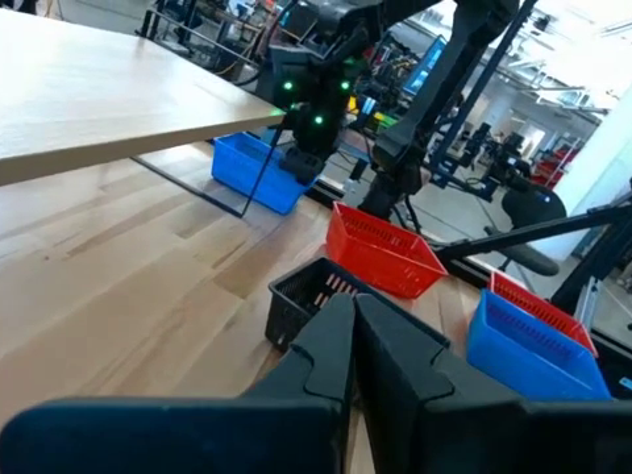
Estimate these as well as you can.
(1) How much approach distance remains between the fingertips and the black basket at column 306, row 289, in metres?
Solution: 0.289
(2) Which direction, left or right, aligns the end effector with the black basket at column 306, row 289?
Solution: left
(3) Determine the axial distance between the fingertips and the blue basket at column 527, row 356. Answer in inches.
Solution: 11.8
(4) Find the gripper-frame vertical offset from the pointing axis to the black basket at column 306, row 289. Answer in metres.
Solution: 0.136 down
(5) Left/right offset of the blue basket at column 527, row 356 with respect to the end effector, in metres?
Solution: 0.216 right
